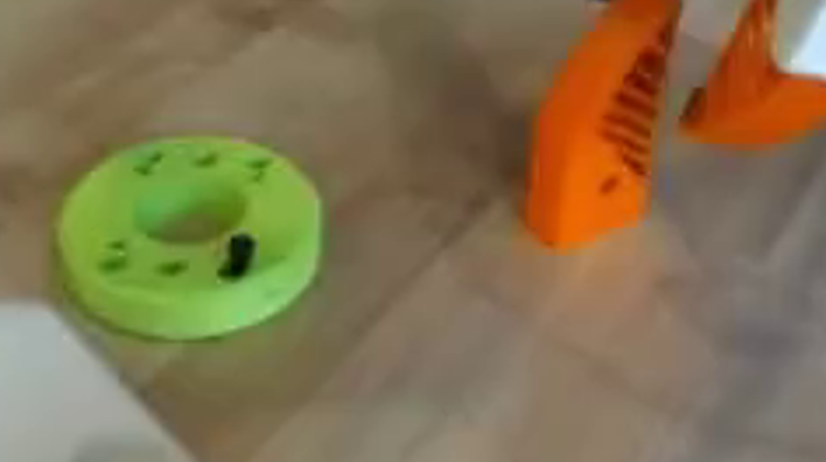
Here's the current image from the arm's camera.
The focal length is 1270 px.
Input: What width must the gripper clear to close on the lime-green disc at (x=190, y=232)? Report lengths in inches. A rough figure will do.
Output: 3 inches
Input: Give me the depth of the lime-green disc at (x=190, y=232). Report lengths in inches. A rough figure will do.
Output: 18 inches
